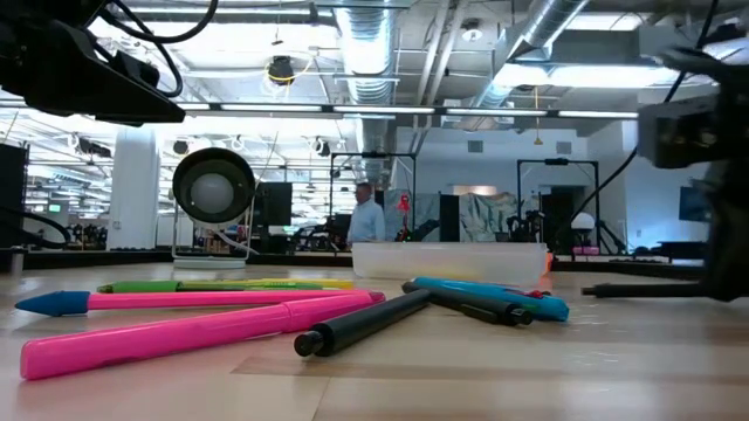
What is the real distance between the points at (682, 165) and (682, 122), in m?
0.028
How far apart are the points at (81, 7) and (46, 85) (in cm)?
8.3
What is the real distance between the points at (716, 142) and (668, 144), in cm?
2.3
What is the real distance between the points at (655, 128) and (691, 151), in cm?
2.2
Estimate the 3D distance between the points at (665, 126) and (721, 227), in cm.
9.6
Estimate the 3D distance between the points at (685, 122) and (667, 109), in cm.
3.5
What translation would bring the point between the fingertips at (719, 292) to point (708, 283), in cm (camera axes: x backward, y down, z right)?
-0.3, -0.6, -0.5
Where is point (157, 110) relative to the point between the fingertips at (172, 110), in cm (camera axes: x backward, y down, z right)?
1.4, 0.4, -0.3
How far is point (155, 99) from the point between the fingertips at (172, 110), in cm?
1.7
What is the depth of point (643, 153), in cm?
25.3
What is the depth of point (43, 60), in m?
0.244
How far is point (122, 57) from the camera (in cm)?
30.5
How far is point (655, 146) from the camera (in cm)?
23.2
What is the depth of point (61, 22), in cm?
24.8
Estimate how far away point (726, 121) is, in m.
0.193
